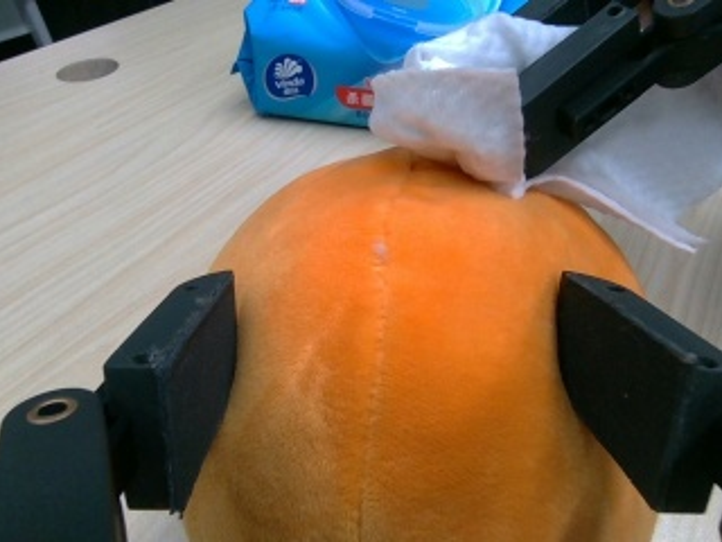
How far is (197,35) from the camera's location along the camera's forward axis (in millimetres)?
455

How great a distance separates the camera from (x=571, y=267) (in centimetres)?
9.6

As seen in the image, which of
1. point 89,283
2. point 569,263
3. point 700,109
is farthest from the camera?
point 89,283

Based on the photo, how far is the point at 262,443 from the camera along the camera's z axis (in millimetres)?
80

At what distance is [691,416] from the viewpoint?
0.213ft

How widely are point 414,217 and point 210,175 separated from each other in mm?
225

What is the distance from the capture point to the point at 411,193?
0.096 meters

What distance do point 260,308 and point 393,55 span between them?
23.6 centimetres

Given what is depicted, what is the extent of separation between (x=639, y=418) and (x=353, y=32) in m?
0.273

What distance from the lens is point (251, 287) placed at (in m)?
0.095

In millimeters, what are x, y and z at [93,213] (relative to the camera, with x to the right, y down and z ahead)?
(-145, -31, 262)

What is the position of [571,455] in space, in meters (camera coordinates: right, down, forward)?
(0.035, 0.030, 0.081)

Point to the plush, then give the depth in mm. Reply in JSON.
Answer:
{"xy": [404, 373], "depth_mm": 76}

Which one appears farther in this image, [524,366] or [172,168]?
[172,168]

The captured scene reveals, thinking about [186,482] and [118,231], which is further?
[118,231]

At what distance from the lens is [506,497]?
7.6 centimetres

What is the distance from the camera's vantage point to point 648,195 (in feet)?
0.424
